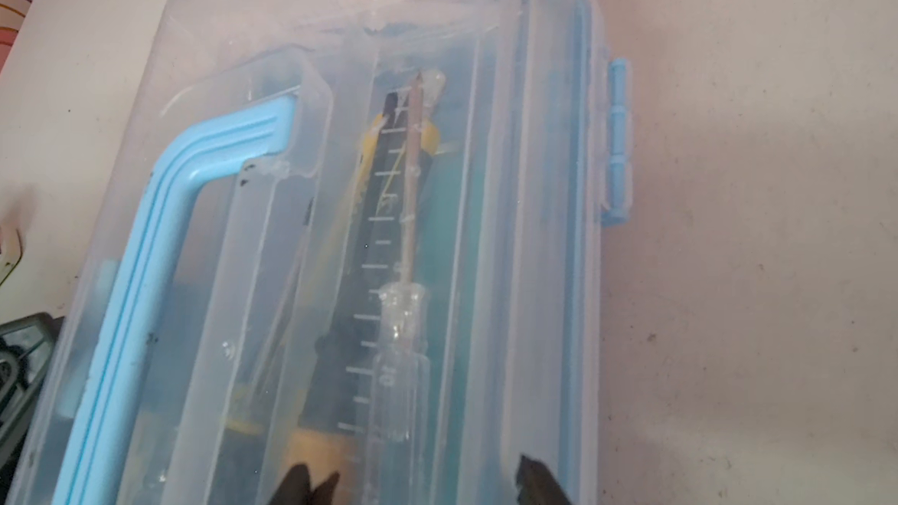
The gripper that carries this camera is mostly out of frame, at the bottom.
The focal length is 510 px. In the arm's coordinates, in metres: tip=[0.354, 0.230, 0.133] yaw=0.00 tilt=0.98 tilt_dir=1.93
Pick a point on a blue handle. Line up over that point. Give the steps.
Blue handle: pixel (236, 140)
Going straight down, the gripper lands at: (553, 466)
Offset right in the picture ≈ -0.059 m
Offset up in the picture ≈ 0.086 m
Picture right, in the arm's axes = (cos(yaw), sin(yaw)) = (cos(0.00), sin(0.00)) = (1.000, 0.000)
Picture up, in the arm's axes = (-sin(yaw), cos(yaw)) = (0.000, 1.000)
Move = offset right × picture right + offset up × picture up = -0.059 × (1.000, 0.000) + 0.086 × (0.000, 1.000) = (-0.059, 0.086) m
Target = tip + move = (0.354, 0.230) + (-0.059, 0.086) = (0.295, 0.316) m
Distance to move = √((-0.059)² + 0.086²) = 0.104 m
Lined up already (within 0.02 m)? 0.104 ≥ 0.02, so no
